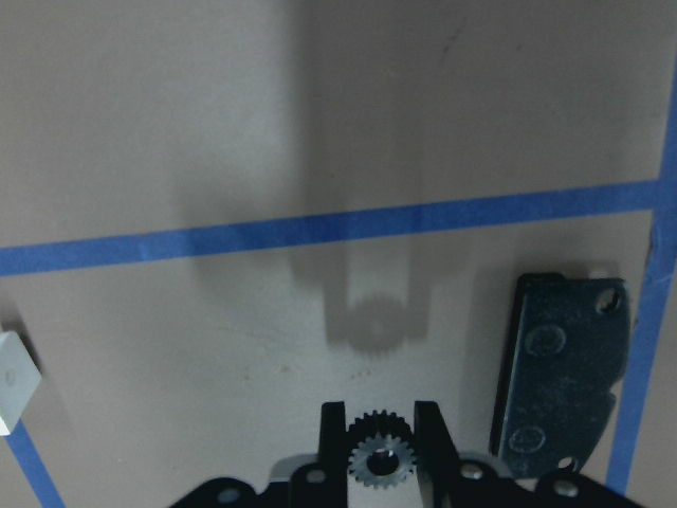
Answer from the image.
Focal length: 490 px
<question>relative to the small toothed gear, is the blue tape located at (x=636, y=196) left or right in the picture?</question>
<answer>right</answer>
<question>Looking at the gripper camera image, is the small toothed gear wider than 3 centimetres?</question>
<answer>no</answer>
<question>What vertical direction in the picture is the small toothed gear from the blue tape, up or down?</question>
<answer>down</answer>
